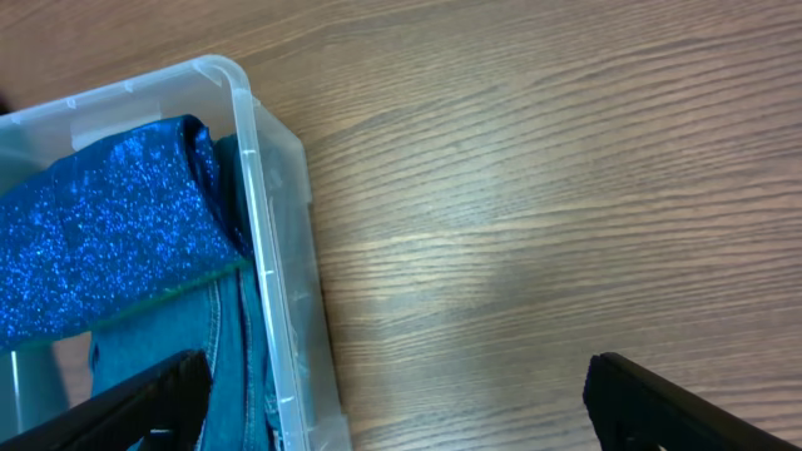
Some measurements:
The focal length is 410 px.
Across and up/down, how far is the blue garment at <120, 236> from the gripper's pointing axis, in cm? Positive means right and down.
[-20, 6]

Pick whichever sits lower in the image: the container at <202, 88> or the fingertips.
the fingertips

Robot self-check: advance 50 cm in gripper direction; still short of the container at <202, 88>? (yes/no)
no

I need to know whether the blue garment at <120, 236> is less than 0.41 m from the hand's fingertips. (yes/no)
yes

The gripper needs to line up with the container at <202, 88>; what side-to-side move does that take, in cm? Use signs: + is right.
-15

